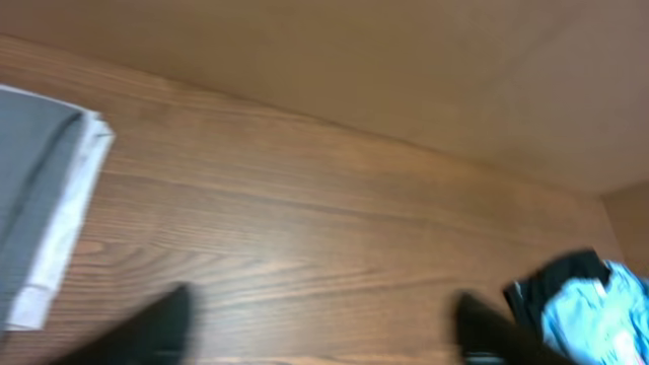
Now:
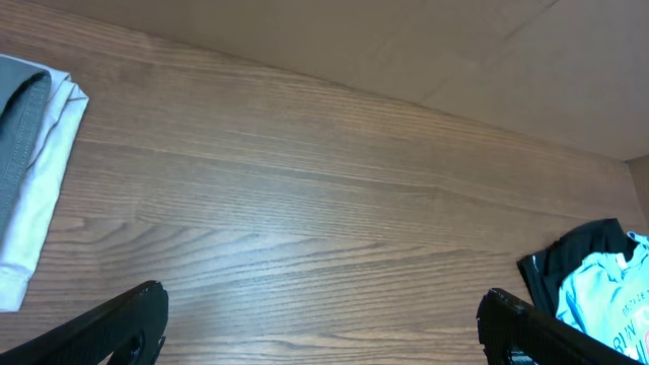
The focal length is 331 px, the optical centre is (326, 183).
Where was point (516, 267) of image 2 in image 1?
[501, 293]
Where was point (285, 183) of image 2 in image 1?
[286, 212]
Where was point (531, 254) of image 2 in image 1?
[515, 281]
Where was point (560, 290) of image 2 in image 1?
[542, 315]
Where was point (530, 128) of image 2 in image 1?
[509, 164]
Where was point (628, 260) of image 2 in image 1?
[605, 287]
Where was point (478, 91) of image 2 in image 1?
[460, 131]
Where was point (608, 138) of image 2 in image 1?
[580, 174]
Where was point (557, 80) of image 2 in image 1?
[529, 122]
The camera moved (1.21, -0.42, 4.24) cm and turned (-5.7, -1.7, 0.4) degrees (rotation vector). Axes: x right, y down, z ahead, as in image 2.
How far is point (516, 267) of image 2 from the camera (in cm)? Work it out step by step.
Match in image 1: (501, 293)
Lens distortion: small
Corrected for the turn = (501, 293) rotated by (5.7, 1.7, -0.4) degrees = (509, 258)
Parallax in y = 258 − 267 = -9 px, too small to triangulate
Depth by eye ≈ 58.4 cm
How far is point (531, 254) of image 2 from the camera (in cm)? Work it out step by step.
Match in image 1: (515, 281)
Lens distortion: small
Corrected for the turn = (515, 281) rotated by (5.7, 1.7, -0.4) degrees = (524, 246)
Parallax in y = 246 − 254 = -8 px, too small to triangulate
Depth by eye ≈ 59.1 cm
